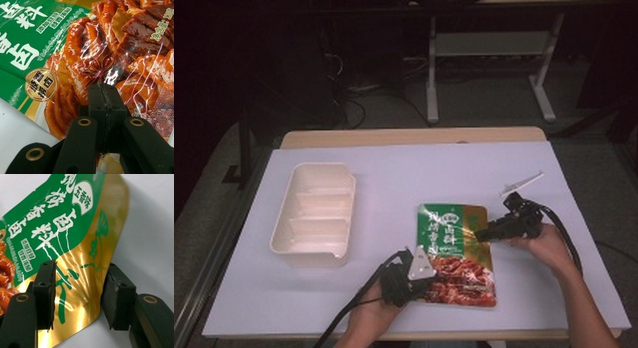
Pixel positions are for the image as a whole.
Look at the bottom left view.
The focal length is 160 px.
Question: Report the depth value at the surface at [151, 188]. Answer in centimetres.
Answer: Approximately 15 centimetres.

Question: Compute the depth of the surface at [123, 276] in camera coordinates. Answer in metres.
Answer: Approximately 0.08 metres.

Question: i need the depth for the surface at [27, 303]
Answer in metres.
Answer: Approximately 0.06 metres.

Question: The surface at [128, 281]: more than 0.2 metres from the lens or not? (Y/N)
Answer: N.

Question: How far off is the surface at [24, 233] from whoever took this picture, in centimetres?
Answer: Approximately 16 centimetres.

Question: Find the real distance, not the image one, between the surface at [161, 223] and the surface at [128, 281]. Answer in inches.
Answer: Approximately 3 inches.

